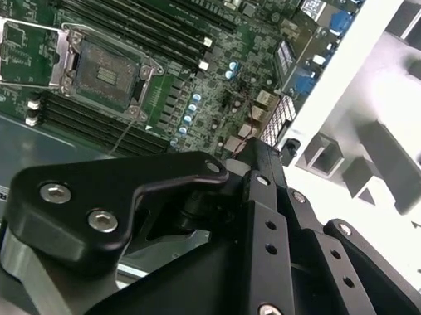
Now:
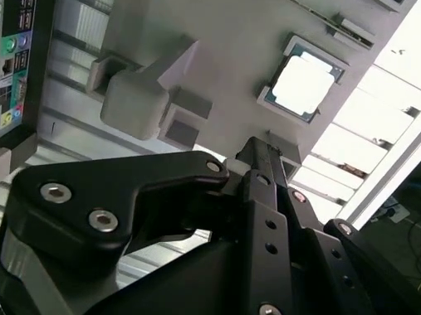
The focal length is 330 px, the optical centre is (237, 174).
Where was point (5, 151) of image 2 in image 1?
hidden
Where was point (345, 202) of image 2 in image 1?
out of view
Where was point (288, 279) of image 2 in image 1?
on the gripper
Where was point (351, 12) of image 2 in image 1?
out of view
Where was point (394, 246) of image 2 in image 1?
out of view
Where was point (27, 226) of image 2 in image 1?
on the gripper
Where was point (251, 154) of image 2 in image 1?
on the gripper
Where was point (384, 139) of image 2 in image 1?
out of view
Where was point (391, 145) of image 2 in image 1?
out of view
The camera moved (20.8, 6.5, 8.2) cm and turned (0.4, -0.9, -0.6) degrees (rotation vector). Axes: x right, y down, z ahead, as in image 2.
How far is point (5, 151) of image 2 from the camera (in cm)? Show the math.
Match in image 1: hidden, so can't triangulate
Depth by eye ~ 28.9 cm
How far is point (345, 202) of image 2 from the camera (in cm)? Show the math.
Match in image 1: out of view, so can't triangulate
Depth by eye ~ 37.3 cm
